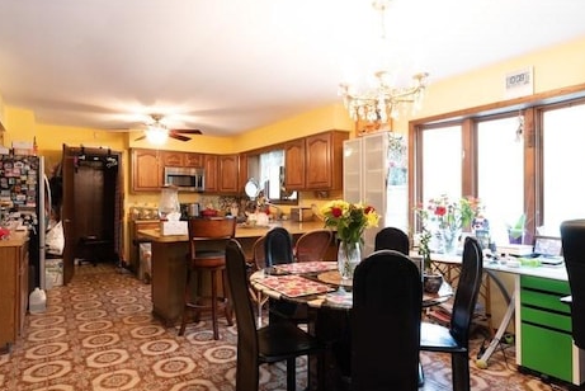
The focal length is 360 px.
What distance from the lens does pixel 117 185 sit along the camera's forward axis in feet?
19.4

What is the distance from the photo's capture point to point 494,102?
359cm

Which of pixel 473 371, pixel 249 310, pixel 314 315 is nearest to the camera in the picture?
pixel 249 310

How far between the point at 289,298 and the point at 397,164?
2.84 metres

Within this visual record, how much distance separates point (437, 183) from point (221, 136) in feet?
14.1

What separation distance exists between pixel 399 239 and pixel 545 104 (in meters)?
1.87

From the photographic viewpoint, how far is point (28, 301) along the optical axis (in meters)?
3.62

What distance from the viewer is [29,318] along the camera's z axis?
11.4 feet

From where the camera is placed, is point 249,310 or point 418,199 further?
point 418,199

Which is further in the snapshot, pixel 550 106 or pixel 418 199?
pixel 418 199

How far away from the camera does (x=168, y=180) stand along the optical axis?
640 centimetres

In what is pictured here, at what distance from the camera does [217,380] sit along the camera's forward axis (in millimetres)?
2452

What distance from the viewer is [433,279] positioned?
2230mm

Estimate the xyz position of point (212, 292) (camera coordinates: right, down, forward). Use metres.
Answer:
(-0.75, 0.90, 3.29)

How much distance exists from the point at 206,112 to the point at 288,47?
2435mm

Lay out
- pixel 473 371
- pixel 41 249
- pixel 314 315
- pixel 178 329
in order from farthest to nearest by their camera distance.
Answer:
pixel 41 249
pixel 178 329
pixel 473 371
pixel 314 315

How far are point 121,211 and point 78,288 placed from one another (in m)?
1.62

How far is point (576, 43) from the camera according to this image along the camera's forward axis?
10.2 ft

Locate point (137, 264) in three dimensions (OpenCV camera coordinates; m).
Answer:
(-2.49, 1.10, 5.53)

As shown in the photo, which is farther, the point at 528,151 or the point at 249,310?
the point at 528,151

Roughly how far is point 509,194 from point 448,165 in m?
0.68

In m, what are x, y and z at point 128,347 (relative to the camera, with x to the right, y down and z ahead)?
(-1.38, 1.27, 2.90)

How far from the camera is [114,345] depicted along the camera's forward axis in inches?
114
